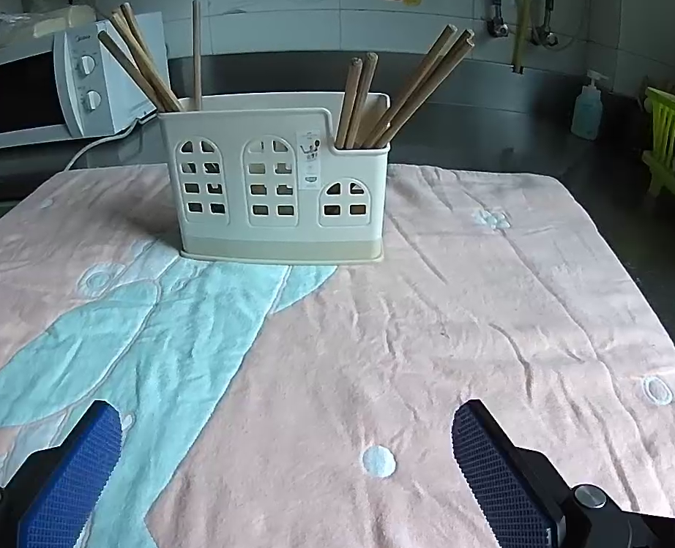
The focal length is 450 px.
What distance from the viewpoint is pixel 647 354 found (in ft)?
1.022

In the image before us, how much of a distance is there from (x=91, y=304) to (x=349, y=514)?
27.9 centimetres

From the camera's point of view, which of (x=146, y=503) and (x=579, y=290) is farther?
(x=579, y=290)

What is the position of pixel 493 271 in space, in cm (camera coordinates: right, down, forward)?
(14.7, -0.3, 40.7)

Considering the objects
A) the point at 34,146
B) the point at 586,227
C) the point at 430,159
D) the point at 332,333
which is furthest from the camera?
the point at 34,146

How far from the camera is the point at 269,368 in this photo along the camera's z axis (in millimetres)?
304

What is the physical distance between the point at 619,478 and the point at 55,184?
2.540ft

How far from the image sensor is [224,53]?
1035mm

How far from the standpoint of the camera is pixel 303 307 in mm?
359

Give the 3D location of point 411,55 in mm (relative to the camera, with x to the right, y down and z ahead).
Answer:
(196, -541, 1020)

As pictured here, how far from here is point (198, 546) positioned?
0.195 m

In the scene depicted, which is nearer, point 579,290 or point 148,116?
point 579,290

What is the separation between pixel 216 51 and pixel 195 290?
0.904 meters

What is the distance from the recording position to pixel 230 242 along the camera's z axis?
1.330 ft

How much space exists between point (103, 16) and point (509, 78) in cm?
107.1

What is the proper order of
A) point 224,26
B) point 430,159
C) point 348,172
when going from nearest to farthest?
point 348,172
point 430,159
point 224,26

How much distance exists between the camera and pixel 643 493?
0.211 metres

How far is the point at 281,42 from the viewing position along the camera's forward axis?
1023mm

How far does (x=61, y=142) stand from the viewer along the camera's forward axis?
835 mm

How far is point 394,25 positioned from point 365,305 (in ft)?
2.961

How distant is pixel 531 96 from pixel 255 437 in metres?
1.108

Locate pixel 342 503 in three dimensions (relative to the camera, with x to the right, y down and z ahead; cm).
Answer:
(0.5, 12.4, 22.1)

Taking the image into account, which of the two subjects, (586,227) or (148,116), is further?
(148,116)
